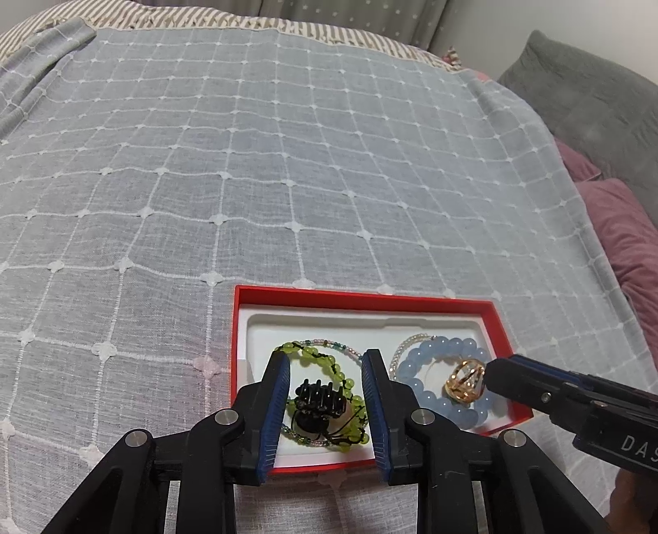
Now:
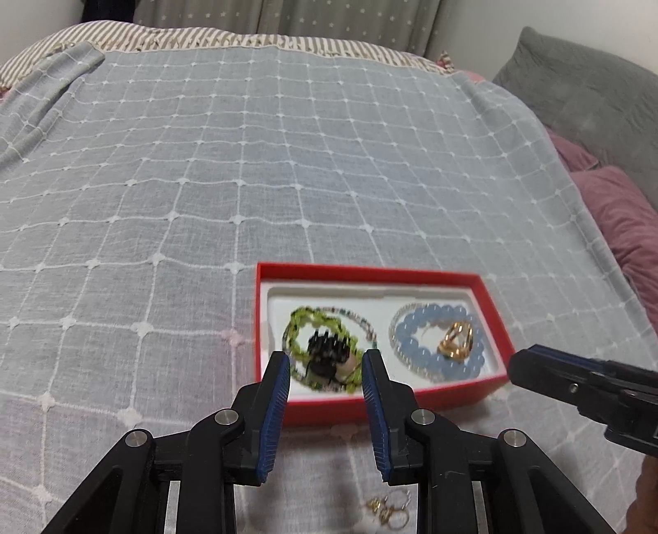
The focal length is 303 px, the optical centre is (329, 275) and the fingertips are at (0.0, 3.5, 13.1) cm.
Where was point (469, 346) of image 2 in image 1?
[478, 387]
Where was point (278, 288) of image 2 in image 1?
[261, 316]
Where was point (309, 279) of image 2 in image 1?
[297, 306]
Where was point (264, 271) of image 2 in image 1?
[244, 295]
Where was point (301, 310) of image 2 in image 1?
[288, 346]
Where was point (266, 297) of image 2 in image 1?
[245, 327]
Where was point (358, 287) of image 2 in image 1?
[355, 316]
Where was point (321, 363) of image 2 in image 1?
[310, 416]
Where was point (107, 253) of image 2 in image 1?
[73, 254]
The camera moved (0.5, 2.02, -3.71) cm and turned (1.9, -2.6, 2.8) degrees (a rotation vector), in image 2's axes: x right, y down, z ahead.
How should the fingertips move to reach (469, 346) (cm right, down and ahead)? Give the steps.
Same point in image 1: (478, 387)
Lens distortion: too large to triangulate
Depth ≈ 19.5 cm
Right of the camera ≈ 9.9 cm
Down from the camera ≈ 5.0 cm
Offset = (right, down, depth) − fingertips = (9.9, 5.0, 19.5) − (0.0, 3.5, 13.1) = (9.9, 1.5, 6.4) cm
Between the fingers? no
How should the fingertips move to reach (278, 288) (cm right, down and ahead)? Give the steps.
Same point in image 1: (261, 316)
Lens distortion: small
Corrected for the turn = (261, 316) rotated by (-1.9, 2.6, -2.8) degrees = (277, 329)
Shift in y = 329 − 288 = 41 px
Pixels from centre = 329 − 275 = 54 px
Depth = (focal length × move down − pixels from centre × move ahead) ÷ shift = (303 × 2.02 − 54 × (-3.71)) ÷ 41 = (612.06 − (-200.34)) ÷ 41 = 812.4 ÷ 41 = 19.8 cm
Right of the camera = (x − centre x) × depth ÷ focal length = (278 − 329) × 19.8 ÷ 303 = -3.3 cm
Down from the camera = (y − centre y) × depth ÷ focal length = (288 − 275) × 19.8 ÷ 303 = 0.8 cm
Offset = (right, down, depth) − fingertips = (-3.3, 0.8, 19.8) − (0.0, 3.5, 13.1) = (-3.3, -2.7, 6.7) cm
Between the fingers? no
